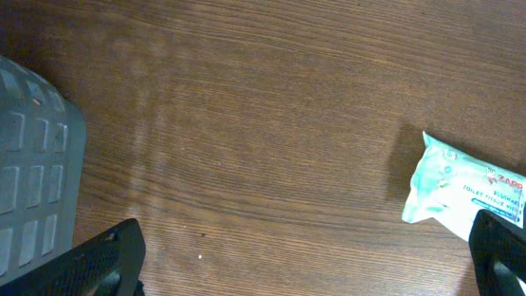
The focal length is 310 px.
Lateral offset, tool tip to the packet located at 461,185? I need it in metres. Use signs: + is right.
+0.14

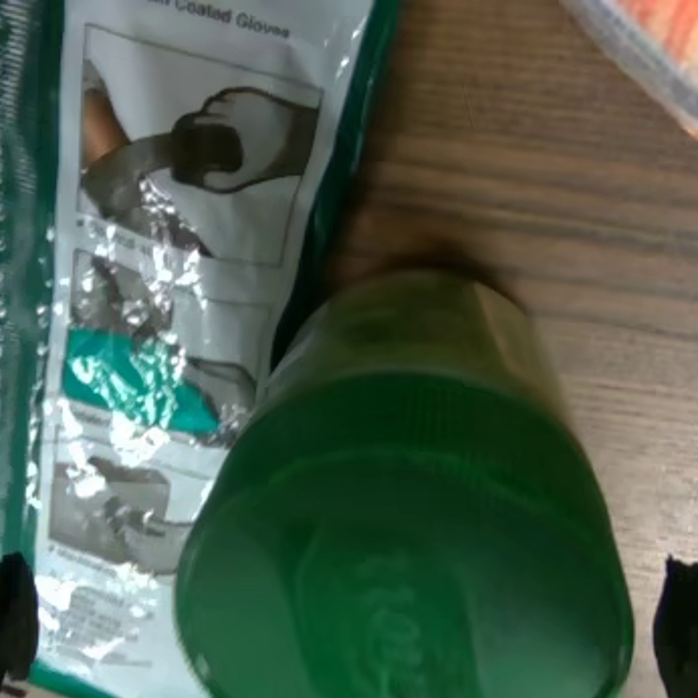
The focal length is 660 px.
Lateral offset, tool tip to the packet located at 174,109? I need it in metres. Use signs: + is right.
-0.03

